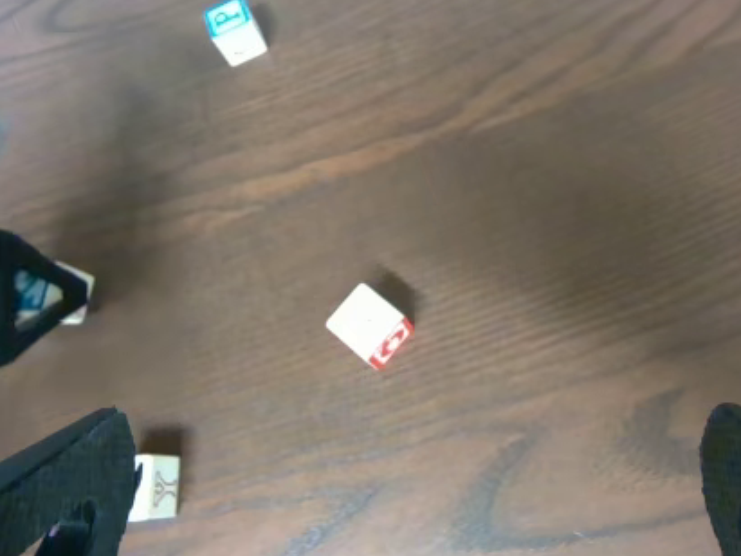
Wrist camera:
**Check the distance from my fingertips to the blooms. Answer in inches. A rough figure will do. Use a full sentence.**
The camera can't see the blooms from here.

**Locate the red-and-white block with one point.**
[372, 324]

